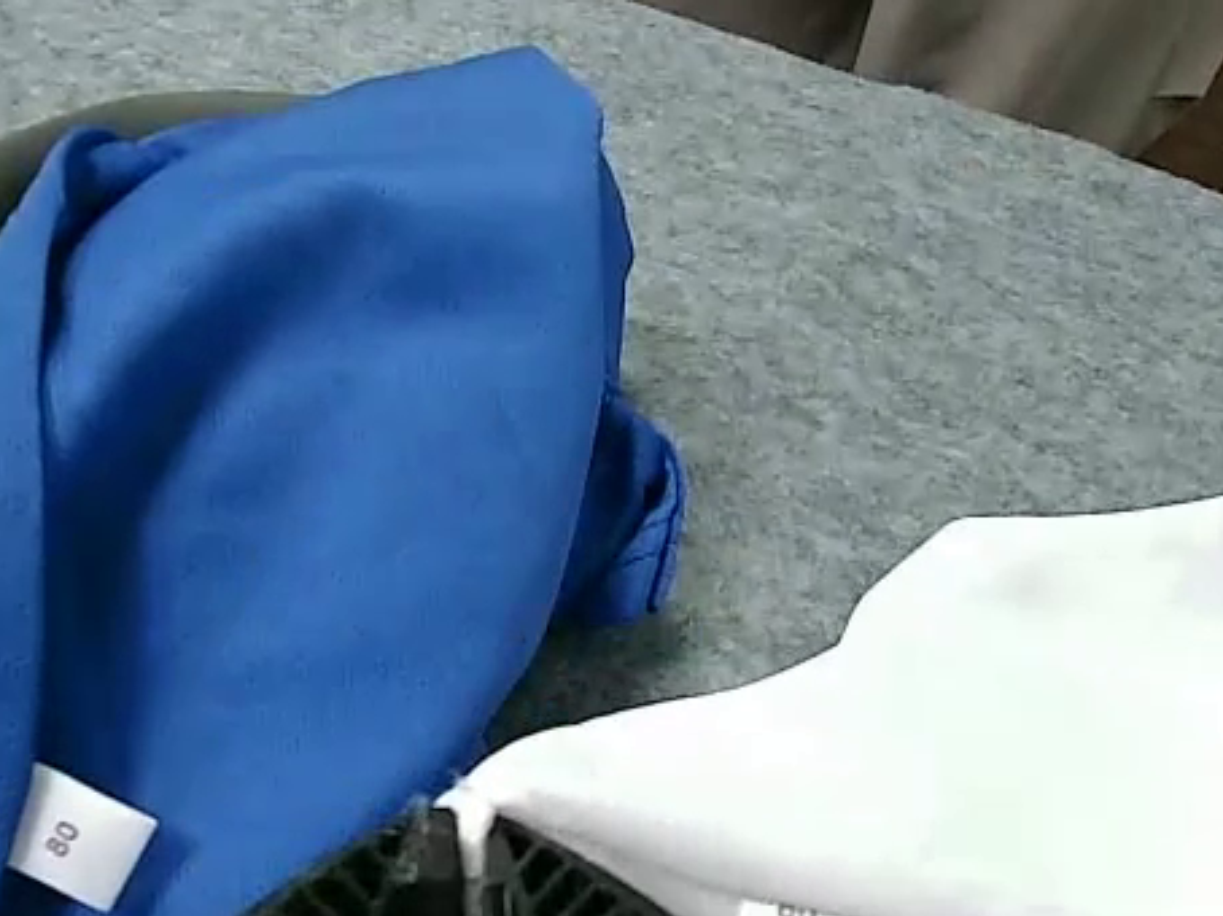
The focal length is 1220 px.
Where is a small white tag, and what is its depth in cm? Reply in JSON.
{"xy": [82, 836], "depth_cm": 16.8}
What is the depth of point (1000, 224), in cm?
32.6
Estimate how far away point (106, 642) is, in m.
0.18
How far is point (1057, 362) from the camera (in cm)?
28.9
